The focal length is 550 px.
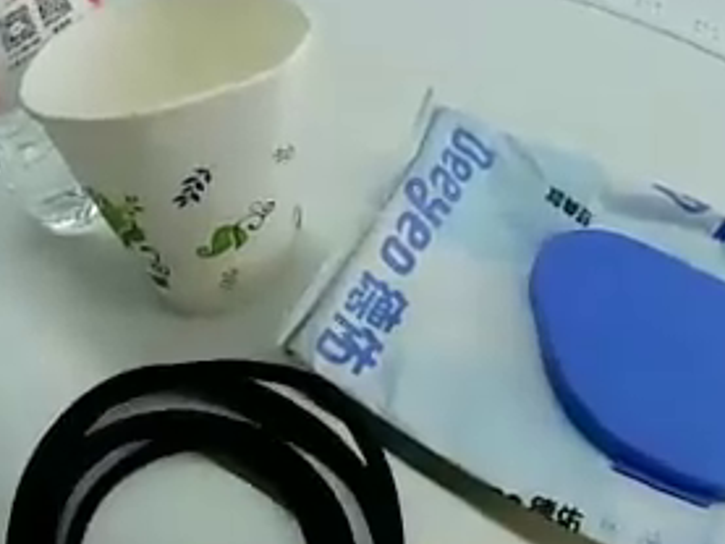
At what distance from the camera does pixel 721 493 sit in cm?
11.6

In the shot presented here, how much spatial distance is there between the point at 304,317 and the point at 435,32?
0.633 ft

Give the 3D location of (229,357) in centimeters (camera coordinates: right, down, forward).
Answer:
(-3.9, 2.5, 15.7)

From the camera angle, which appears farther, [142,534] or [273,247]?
[273,247]

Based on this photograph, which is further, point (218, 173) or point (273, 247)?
point (273, 247)

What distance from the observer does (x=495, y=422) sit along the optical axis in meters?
0.13

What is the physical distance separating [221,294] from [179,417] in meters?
0.04

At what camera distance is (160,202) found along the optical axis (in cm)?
12.1

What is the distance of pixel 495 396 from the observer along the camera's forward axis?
13.8 centimetres

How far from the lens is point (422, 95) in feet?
0.76

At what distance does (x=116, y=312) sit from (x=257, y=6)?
0.10 metres

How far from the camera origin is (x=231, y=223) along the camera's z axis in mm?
135

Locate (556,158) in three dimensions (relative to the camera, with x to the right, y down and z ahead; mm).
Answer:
(67, -40, 180)

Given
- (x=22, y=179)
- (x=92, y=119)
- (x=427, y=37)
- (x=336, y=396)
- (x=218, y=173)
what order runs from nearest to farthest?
(x=92, y=119) → (x=218, y=173) → (x=336, y=396) → (x=22, y=179) → (x=427, y=37)

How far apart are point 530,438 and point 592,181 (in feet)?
0.31

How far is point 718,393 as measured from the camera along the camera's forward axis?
131 mm

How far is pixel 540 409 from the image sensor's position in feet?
0.45

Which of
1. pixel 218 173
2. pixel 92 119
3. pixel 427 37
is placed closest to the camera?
pixel 92 119

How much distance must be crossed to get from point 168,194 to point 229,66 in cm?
4.5

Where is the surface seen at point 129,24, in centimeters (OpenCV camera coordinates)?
(-6.6, -7.3, 13.8)

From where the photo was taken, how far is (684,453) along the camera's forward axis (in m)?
0.12

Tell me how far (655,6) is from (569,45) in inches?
4.54

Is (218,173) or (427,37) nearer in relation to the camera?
(218,173)
